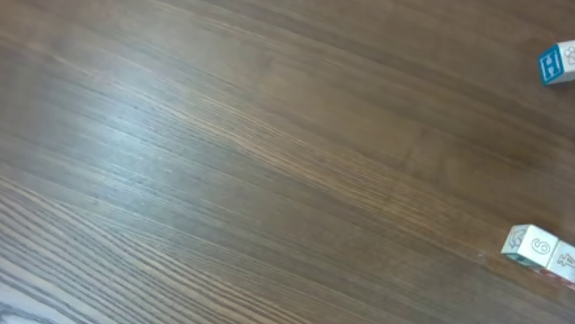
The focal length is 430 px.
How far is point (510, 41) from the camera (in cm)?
43.3
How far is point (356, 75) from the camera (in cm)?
42.8
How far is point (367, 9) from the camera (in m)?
0.434
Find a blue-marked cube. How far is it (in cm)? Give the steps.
Location: (566, 62)
Edges: (561, 42), (570, 80)
Size in pixels = √((570 − 561)² + (80 − 42)²) = 39 px
Actual size ≈ 3.8 cm
Distance = focal length × actual size / size in pixels = 430 × 3.8 / 39 = 41.9 cm
